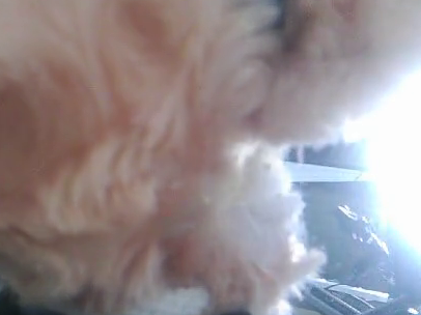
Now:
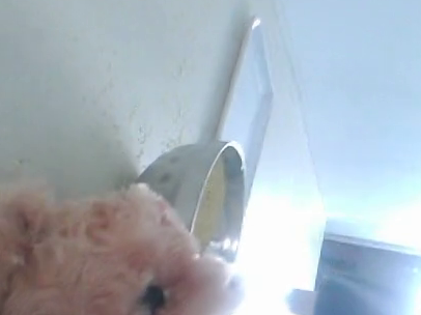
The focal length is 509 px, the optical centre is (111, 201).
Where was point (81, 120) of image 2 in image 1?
out of view
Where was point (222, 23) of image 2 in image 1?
out of view
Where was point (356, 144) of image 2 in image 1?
out of view
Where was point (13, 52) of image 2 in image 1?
out of view
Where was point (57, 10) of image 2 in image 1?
out of view
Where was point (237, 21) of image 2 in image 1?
out of view
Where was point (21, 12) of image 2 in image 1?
out of view
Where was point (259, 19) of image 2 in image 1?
out of view
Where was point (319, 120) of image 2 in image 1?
out of view
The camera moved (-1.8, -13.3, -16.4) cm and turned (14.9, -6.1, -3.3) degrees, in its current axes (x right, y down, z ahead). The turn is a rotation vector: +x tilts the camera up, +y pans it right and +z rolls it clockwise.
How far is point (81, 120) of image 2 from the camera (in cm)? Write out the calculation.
In image 1: out of view, so can't triangulate
Depth by eye ≈ 29.0 cm
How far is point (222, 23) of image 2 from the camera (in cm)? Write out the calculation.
In image 1: out of view, so can't triangulate
Depth by eye ≈ 47.8 cm
